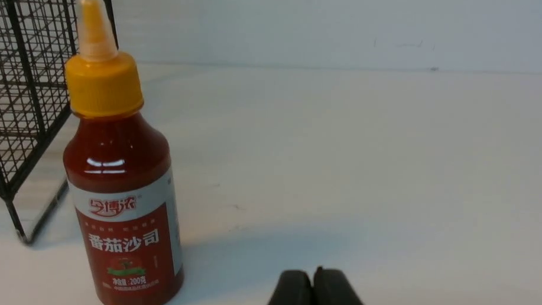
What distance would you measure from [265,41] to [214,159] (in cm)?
18.8

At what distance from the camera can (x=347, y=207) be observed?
38.8 centimetres

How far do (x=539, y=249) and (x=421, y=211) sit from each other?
80mm

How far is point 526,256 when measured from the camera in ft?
1.128

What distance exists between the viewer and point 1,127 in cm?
46.3

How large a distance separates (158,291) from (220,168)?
5.63 inches

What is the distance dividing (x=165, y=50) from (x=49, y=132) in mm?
223

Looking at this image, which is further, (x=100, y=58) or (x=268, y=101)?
(x=268, y=101)

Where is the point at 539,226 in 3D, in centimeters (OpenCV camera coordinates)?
(18.8, 5.2, 36.7)

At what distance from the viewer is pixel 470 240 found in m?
0.357

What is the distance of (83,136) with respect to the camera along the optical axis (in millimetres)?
260

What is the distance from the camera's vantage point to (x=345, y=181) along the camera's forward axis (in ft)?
1.354

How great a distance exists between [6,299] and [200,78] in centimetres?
30.6

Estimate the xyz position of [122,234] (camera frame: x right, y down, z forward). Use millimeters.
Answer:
(-75, 42, 273)

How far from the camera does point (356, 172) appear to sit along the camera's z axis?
423 millimetres

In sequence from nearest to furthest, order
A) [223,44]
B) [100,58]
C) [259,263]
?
[100,58] < [259,263] < [223,44]

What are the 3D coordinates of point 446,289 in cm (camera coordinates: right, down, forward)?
(10.7, 8.4, 32.1)

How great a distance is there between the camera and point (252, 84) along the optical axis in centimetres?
55.2

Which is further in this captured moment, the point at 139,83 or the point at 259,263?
the point at 259,263

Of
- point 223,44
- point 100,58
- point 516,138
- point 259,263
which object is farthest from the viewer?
point 223,44

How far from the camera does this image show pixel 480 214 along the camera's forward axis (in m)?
0.379

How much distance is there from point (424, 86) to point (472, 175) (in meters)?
0.154

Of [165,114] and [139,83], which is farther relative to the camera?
[165,114]
